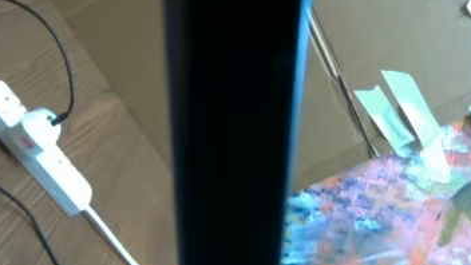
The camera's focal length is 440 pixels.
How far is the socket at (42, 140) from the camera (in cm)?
57.0
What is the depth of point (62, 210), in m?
0.610
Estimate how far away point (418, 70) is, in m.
0.918
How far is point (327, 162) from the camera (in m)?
1.019
